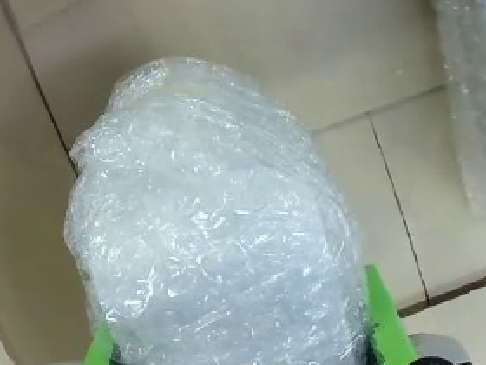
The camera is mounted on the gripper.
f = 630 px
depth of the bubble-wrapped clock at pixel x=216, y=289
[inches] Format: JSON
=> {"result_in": 4.7}
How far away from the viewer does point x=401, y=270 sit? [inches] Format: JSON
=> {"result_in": 10.7}
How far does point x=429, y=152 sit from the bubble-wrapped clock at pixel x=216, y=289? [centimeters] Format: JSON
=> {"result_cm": 16.2}
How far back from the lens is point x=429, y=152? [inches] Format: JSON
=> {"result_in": 10.0}
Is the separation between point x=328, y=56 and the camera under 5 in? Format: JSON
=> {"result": false}
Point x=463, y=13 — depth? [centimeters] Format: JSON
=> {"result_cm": 19.0}
